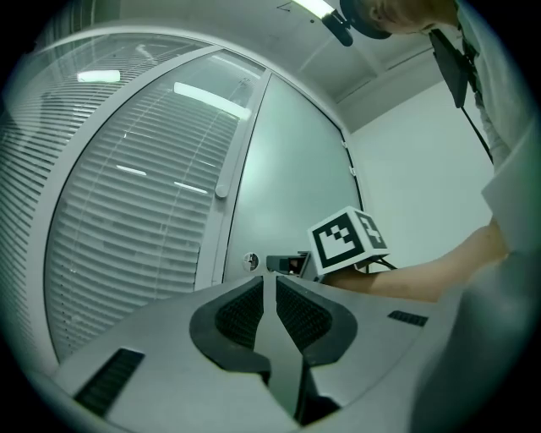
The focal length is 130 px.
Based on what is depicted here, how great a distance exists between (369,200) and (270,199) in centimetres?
99.2

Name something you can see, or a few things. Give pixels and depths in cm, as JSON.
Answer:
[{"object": "door", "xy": [288, 187], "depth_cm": 44.5}]

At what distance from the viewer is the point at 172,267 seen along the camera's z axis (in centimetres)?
20.9

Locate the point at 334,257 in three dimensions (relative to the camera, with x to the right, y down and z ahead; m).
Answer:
(0.070, 0.047, 0.127)

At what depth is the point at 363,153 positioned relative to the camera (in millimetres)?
1115

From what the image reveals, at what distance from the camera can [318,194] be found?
53.9cm

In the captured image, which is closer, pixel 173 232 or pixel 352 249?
pixel 352 249

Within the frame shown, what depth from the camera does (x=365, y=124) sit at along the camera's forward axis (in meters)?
1.114

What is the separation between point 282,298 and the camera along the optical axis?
0.315ft

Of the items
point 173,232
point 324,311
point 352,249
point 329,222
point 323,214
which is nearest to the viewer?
point 324,311

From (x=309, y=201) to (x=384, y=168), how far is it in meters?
1.053

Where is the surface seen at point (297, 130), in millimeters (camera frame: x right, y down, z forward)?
(142, -445, 595)

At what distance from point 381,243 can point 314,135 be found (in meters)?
0.798

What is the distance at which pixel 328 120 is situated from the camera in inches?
39.61

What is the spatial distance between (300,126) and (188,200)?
700mm

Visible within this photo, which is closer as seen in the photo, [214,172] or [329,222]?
[329,222]

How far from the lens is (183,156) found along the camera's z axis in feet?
0.884

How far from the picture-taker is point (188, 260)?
232 mm
